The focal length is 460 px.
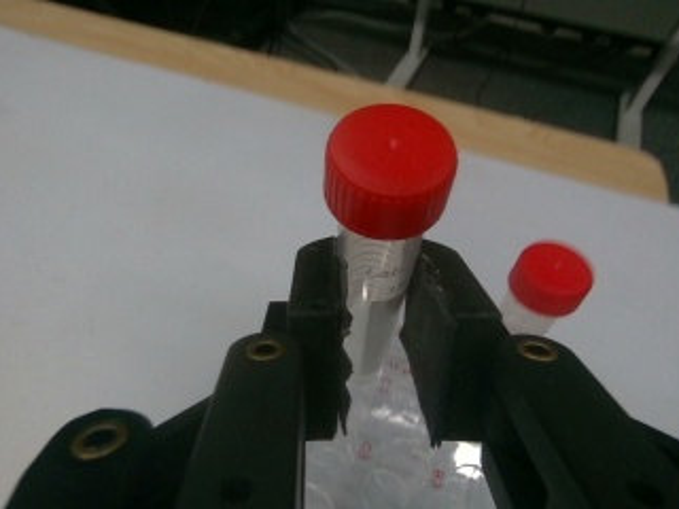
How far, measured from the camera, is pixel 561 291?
127 millimetres

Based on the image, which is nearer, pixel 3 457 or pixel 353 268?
pixel 353 268

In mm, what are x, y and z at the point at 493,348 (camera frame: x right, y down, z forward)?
(25, 15, 75)

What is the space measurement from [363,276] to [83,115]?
376 millimetres

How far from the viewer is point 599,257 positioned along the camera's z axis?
307mm

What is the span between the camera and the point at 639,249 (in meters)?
0.315

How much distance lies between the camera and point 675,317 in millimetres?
280

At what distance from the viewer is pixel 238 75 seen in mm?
456

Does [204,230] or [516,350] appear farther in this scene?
[204,230]

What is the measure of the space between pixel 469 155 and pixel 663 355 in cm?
18.8

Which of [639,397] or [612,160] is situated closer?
[639,397]

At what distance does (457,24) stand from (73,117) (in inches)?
71.46

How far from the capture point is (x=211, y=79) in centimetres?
44.6

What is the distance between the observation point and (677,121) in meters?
1.545

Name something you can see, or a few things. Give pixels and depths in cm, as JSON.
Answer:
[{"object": "tube", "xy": [387, 227], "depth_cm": 6.2}]

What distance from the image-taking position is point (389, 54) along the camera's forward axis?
68.06 inches

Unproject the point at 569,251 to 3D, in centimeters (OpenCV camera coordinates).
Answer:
(6.7, -0.1, 13.5)

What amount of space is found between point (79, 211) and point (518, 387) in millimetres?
314
